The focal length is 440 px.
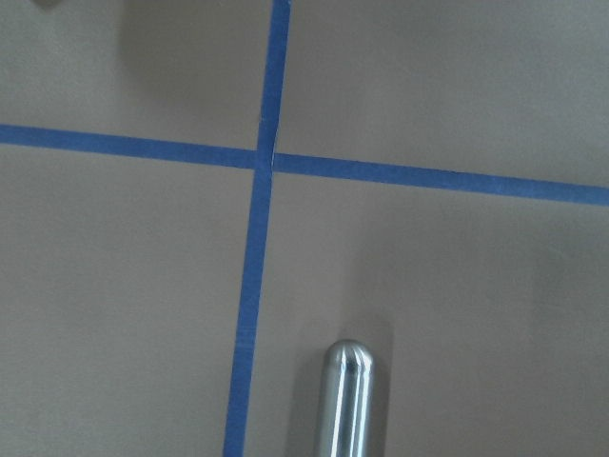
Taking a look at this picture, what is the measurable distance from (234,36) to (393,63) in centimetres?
8.3

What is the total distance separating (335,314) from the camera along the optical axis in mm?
222

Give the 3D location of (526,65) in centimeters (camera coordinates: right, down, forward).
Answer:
(11.6, -8.7, 23.2)

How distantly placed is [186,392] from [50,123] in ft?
0.496

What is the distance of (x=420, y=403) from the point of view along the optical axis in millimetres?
222

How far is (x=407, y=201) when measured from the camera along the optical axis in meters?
0.226

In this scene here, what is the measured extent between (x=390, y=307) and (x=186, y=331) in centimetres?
10.3

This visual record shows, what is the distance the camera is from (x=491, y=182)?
0.749 feet

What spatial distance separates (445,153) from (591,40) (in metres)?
0.101

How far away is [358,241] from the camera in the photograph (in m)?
0.225

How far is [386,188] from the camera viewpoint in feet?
0.743

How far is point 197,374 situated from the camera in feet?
0.718

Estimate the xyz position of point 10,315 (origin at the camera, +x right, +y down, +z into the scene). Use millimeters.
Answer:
(-145, 42, 217)

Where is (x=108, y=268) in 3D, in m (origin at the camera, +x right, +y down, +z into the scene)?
(-0.098, 0.018, 0.220)

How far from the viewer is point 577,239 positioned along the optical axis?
22.8 cm

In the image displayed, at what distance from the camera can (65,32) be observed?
225 millimetres

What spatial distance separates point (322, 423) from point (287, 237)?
0.091 meters

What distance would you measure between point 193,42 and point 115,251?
0.114 m
